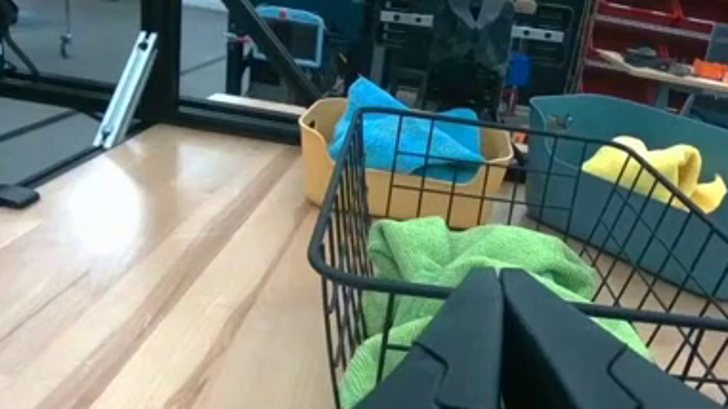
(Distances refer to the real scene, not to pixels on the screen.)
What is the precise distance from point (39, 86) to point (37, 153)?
7.153 ft

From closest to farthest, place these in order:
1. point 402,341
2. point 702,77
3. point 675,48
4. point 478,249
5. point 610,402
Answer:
point 610,402 → point 402,341 → point 478,249 → point 702,77 → point 675,48

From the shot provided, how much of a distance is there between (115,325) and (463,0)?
14.43 inches

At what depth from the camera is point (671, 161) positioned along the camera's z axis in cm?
52.7

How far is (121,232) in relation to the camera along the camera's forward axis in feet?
1.67

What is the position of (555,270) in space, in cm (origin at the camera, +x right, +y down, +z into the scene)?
(11.5, 3.9, 36.1)

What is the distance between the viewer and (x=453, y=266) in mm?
351

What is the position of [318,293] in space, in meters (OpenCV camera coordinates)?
(-0.031, 0.063, 0.452)

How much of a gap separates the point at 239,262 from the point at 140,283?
7.1 cm

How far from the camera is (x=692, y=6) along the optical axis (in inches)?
142.97

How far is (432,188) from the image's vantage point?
20.97 inches

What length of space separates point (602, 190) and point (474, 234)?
21.2 centimetres

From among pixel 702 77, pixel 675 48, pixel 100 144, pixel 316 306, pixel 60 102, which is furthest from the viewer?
pixel 675 48

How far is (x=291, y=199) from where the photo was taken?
0.60 metres

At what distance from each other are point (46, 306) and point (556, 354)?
40.1 cm

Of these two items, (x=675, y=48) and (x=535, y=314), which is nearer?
(x=535, y=314)

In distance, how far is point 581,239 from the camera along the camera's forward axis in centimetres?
57.8

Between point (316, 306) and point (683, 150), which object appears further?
point (683, 150)

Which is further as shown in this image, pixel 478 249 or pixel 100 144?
pixel 100 144

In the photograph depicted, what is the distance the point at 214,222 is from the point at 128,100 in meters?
0.24

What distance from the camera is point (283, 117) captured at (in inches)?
31.40

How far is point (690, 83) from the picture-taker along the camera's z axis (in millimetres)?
2615

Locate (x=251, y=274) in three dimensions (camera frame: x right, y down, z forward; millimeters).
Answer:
(-80, 50, 467)
